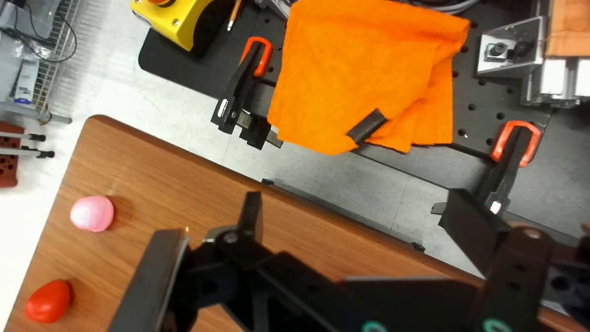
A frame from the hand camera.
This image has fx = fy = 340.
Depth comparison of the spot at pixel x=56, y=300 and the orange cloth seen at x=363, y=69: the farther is the spot at pixel x=56, y=300.
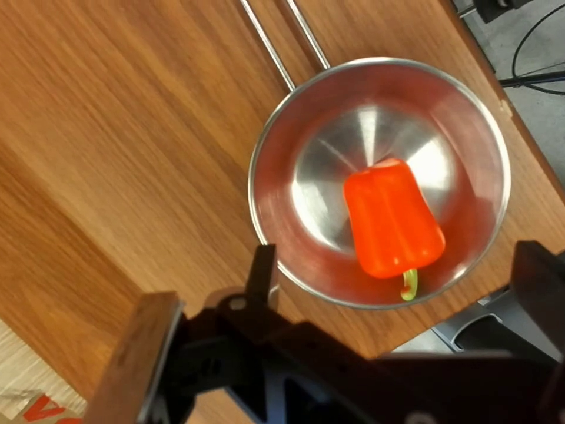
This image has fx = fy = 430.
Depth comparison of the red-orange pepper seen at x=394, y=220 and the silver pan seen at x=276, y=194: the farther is the silver pan.
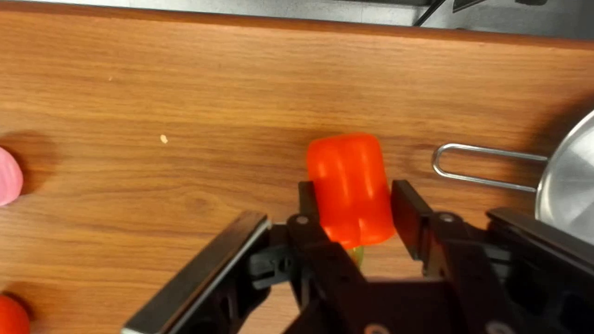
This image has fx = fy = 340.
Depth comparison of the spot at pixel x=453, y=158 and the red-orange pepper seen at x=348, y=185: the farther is the spot at pixel x=453, y=158.
